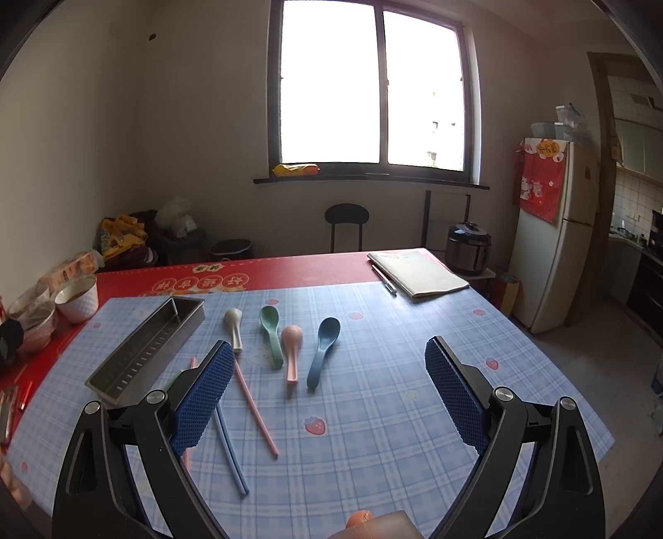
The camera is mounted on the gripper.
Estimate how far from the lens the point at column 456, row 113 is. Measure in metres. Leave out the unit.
1.409
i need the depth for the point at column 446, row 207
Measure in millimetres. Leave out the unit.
1527
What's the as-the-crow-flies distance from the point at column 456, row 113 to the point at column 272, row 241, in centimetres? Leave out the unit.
158.5
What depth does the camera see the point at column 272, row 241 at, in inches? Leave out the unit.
57.4
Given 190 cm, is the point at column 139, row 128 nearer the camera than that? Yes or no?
yes
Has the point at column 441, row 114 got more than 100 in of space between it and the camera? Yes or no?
no
